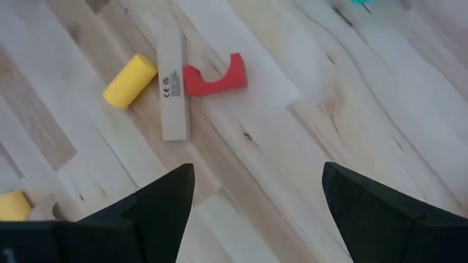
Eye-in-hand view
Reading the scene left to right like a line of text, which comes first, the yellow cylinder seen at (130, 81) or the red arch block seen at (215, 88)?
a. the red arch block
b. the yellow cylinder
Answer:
b. the yellow cylinder
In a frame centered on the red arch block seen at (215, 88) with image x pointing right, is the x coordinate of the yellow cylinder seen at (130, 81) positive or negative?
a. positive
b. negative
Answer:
b. negative
